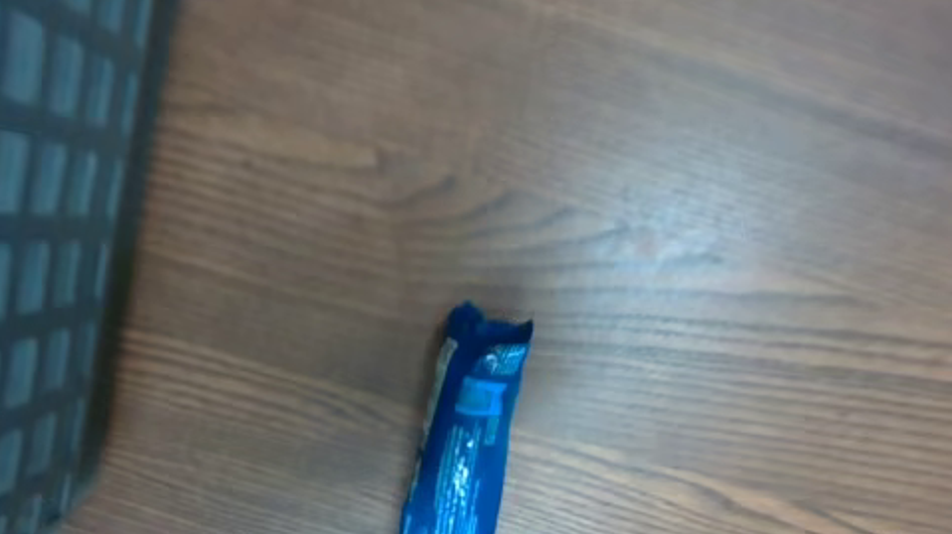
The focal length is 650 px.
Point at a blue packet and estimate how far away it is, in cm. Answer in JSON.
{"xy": [456, 493], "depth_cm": 31.4}
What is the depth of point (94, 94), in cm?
24.4
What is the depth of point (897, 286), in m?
0.355
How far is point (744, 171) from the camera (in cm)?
34.1
